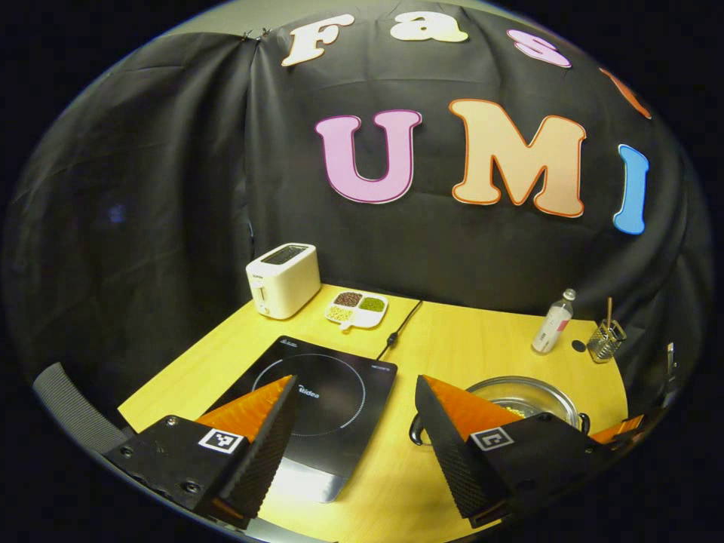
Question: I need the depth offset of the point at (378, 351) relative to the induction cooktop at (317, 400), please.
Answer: 168 mm

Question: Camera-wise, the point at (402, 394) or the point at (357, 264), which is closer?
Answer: the point at (402, 394)

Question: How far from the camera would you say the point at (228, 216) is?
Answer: 692 mm

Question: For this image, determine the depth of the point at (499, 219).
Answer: 485 mm

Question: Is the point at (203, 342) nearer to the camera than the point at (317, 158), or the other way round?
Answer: the point at (203, 342)

